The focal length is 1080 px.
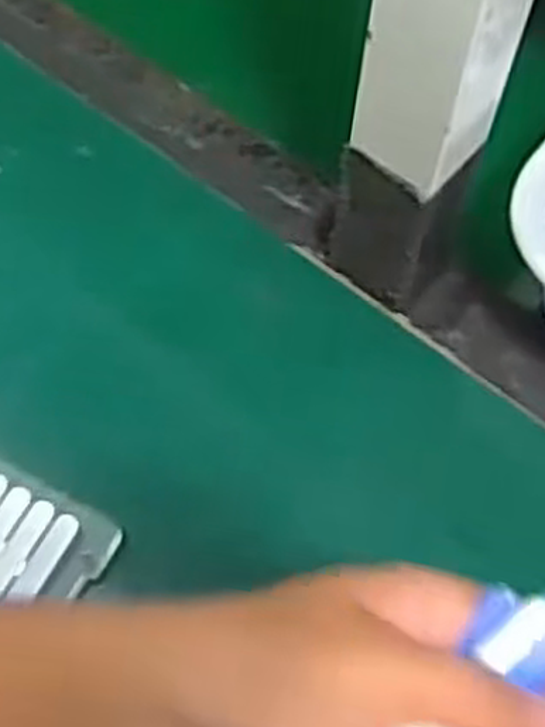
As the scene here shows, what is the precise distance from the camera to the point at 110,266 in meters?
0.51

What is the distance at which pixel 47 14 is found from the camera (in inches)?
23.22

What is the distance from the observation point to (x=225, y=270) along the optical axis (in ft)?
1.70

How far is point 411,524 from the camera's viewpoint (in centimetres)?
46.6

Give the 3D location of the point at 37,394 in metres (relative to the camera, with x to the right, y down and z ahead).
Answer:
(-0.105, 0.014, 0.478)

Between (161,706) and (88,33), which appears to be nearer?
(161,706)

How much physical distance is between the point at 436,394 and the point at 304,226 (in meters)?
0.11

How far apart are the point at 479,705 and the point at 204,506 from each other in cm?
17.9

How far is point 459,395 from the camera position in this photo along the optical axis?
19.18 inches

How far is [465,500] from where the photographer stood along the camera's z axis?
46.8 cm

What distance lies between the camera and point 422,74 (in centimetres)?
37.2

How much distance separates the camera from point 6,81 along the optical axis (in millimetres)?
561

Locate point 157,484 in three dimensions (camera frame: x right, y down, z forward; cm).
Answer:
(-5.0, 5.1, 46.6)

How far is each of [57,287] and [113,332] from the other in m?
0.04

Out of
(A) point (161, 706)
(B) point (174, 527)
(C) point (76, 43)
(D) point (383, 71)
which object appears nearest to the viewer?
(A) point (161, 706)

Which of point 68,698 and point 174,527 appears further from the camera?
point 174,527

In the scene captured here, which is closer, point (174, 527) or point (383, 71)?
point (383, 71)

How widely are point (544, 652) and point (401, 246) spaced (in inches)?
7.26

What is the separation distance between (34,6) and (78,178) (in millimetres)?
131

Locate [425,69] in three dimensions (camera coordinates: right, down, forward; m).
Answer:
(0.053, -0.102, 0.370)

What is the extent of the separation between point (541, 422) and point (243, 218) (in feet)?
0.56

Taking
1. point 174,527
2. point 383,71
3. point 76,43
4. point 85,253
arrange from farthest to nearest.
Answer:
point 76,43 → point 85,253 → point 174,527 → point 383,71

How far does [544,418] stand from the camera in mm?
482
